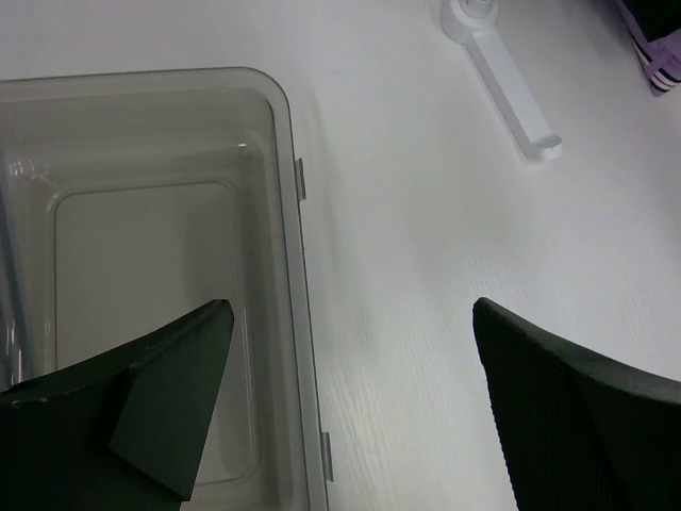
[request] How far are the tips of the gripper jaws from the grey bin at pixel (154, 183)? No need to be exact.
[reply] approximately 35 cm
